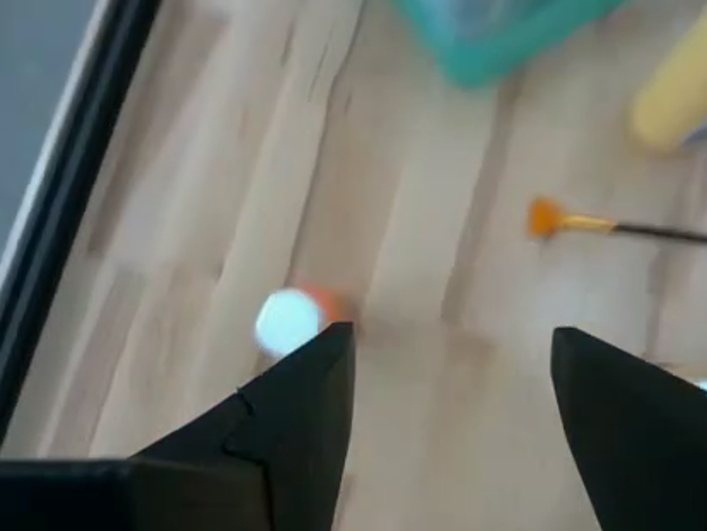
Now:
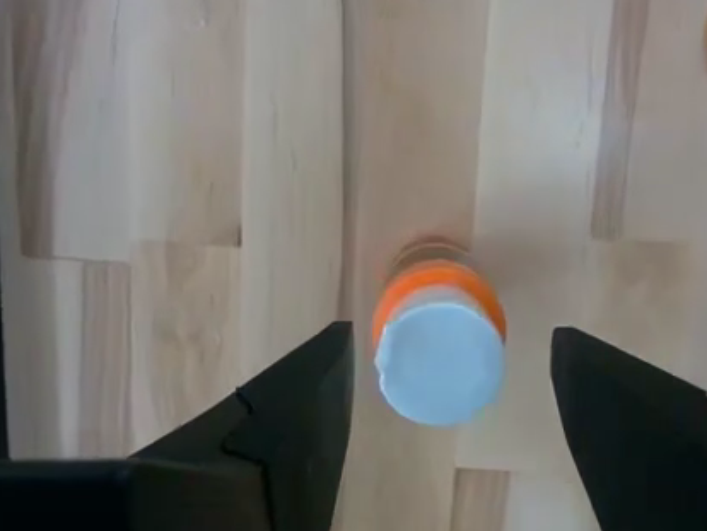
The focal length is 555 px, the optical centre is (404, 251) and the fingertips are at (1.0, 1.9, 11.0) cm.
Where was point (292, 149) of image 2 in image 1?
[268, 220]
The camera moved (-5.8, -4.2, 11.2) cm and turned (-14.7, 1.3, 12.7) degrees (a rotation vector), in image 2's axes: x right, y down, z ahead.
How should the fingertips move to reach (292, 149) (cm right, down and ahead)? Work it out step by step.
Match in image 1: (268, 220)
Lens distortion: small
With the camera's turn undone = (268, 220) rotated by (14.7, -1.3, -12.7) degrees = (229, 107)
Shift in x = 229 - 292 = -63 px
Pixels from centre = 229 - 404 = -175 px
Depth = (focal length × move right - pixels from centre × move ahead) / shift = (555 × (-5.8) - (-175) × 11.2) / (-63) = (-3219 - (-1960)) / (-63) = -1259 / (-63) = 20.0 cm
Right of the camera = (x - centre x) × depth / focal length = (292 - 404) × 20.0 / 555 = -4.0 cm
Down from the camera = (y - centre y) × depth / focal length = (149 - 251) × 20.0 / 555 = -3.7 cm
From the fingertips = (right, down, depth) - fingertips = (-4.0, -3.7, 20.0) - (1.0, 1.9, 11.0) = (-5.0, -5.6, 9.0) cm
Between the fingers? no
